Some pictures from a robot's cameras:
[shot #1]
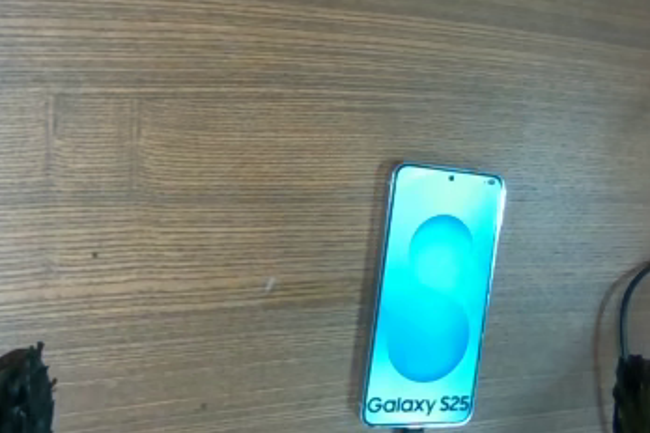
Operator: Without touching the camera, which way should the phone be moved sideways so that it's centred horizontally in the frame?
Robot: left
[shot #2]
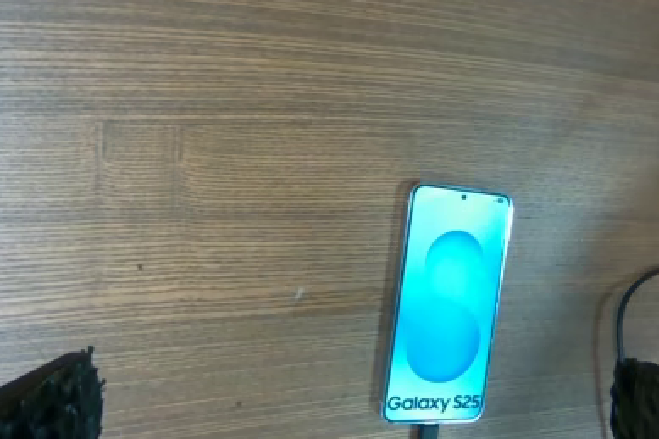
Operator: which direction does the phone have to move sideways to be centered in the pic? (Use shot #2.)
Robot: left
